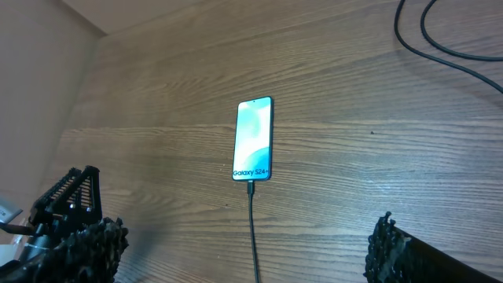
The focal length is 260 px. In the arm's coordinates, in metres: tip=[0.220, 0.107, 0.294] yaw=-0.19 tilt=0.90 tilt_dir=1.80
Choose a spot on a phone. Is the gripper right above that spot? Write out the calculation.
Phone: pixel (254, 121)
Spot straight below the gripper: (352, 237)
Gap right in the image ≈ -0.149 m
Gap up in the image ≈ 0.204 m
Image right, in the arm's axes = (cos(yaw), sin(yaw)) = (cos(-0.19), sin(-0.19)) = (0.982, -0.189)
Image up, in the arm's axes = (-sin(yaw), cos(yaw)) = (0.189, 0.982)
Move = gap right * image right + gap up * image up = -0.149 * (0.982, -0.189) + 0.204 * (0.189, 0.982) = (-0.108, 0.228) m
Target = tip + move = (0.220, 0.107) + (-0.108, 0.228) = (0.112, 0.335) m
Distance to move = sqrt((-0.108)^2 + 0.228^2) = 0.252 m
Lined up (within 0.02 m)? 0.252 >= 0.02, so no
